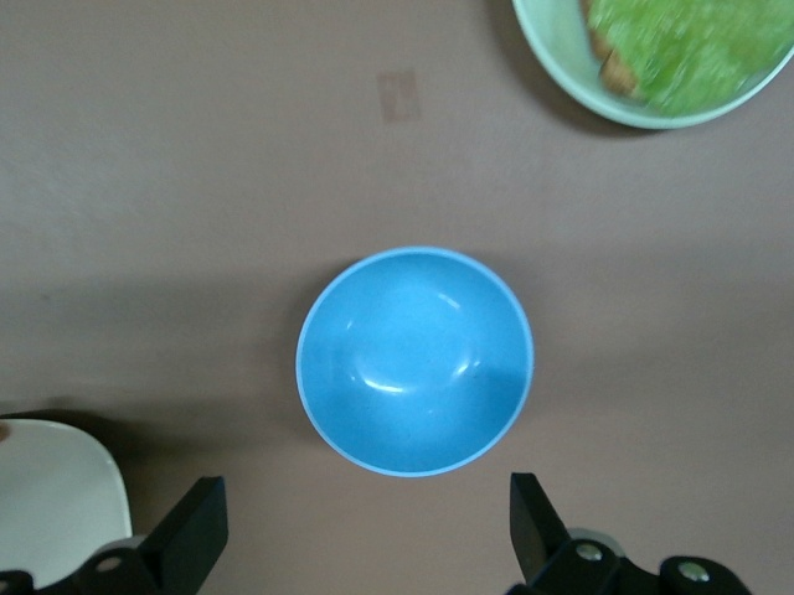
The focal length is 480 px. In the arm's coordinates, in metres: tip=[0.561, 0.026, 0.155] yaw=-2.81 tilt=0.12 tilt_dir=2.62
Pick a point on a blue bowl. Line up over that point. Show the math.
Blue bowl: pixel (414, 360)
Where the gripper would land: (365, 358)
Offset right in the image ≈ 0.033 m
Offset up in the image ≈ -0.003 m
Image right, in the arm's axes = (cos(yaw), sin(yaw)) = (cos(-2.81), sin(-2.81)) = (-0.946, -0.326)
Image up, in the arm's axes = (-sin(yaw), cos(yaw)) = (0.326, -0.946)
Move = offset right × image right + offset up × image up = 0.033 × (-0.946, -0.326) + (-0.003) × (0.326, -0.946) = (-0.032, -0.008) m
Target = tip + move = (0.561, 0.026) + (-0.032, -0.008) = (0.529, 0.018) m
Distance to move = √((-0.032)² + (-0.008)²) = 0.033 m
Lined up to begin with (within 0.02 m)? 0.033 ≥ 0.02, so no
